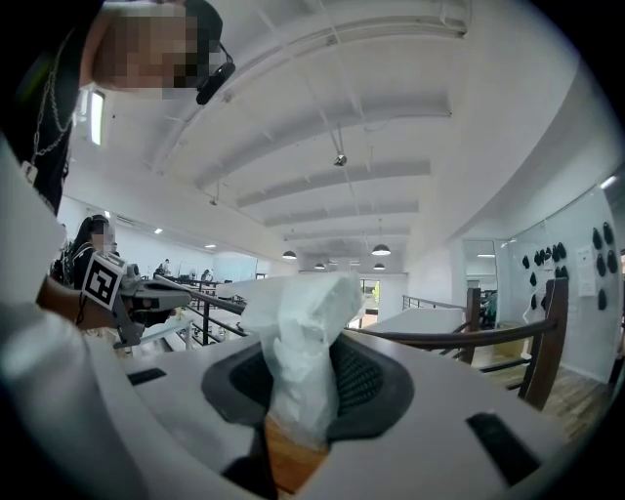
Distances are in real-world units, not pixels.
Question: Could you work out the distance between pixel (289,144) and pixel (305,145)?
Answer: The distance separating pixel (289,144) and pixel (305,145) is roughly 0.36 metres.

Question: Of pixel (376,159) and pixel (279,204), which is a longer way from the camera?
Answer: Between pixel (376,159) and pixel (279,204), the greater distance from the camera belongs to pixel (279,204).

Question: Which of pixel (282,195) or pixel (368,154) is the shorter distance from the camera?
Answer: Out of pixel (282,195) and pixel (368,154), closest to the camera is pixel (368,154).

